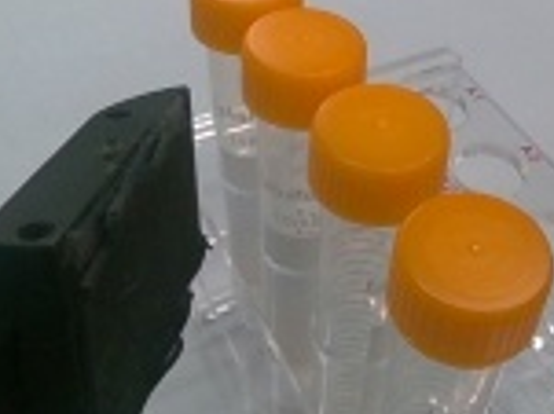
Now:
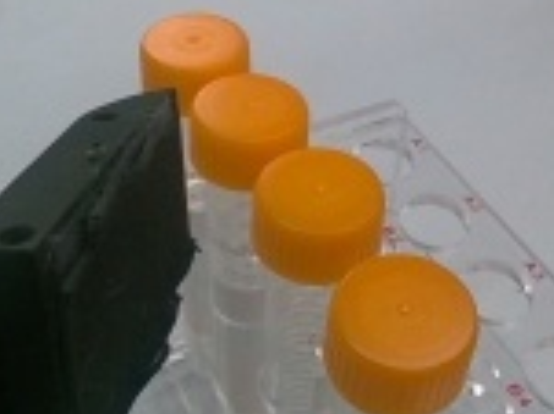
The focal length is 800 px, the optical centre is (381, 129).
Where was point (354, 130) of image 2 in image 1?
[403, 78]
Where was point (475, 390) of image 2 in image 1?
[536, 342]
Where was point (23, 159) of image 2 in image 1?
[67, 110]
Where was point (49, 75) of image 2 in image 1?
[92, 27]
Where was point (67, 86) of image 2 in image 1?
[110, 38]
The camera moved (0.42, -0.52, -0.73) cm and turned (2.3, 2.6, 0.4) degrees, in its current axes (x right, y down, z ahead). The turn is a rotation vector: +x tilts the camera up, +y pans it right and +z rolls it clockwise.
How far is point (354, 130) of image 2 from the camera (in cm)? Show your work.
Same point in image 1: (403, 78)
Lens distortion: small
Without the rotation = (403, 78) rotated by (-2.3, -2.6, -0.4) degrees = (366, 110)
Disparity in y = 110 − 130 = -20 px
Pixels from centre = 110 − 129 = -19 px
Depth = (focal length × move down − pixels from centre × move ahead) ÷ disparity = (800 × (-0.52) − (-19) × (-0.73)) ÷ (-20) = (-416 − 13.87) ÷ (-20) = -429.87 ÷ (-20) = 21.5 cm
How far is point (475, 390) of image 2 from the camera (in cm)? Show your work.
Same point in image 1: (536, 342)
Lens distortion: small
Without the rotation = (536, 342) rotated by (-2.3, -2.6, -0.4) degrees = (502, 374)
Disparity in x = 502 − 475 = 27 px
Pixels from centre = 502 − 381 = 121 px
Depth = (focal length × move right − pixels from centre × move ahead) ÷ disparity = (800 × 0.42 − 121 × (-0.73)) ÷ 27 = (336 − (-88.33)) ÷ 27 = 424.33 ÷ 27 = 15.7 cm
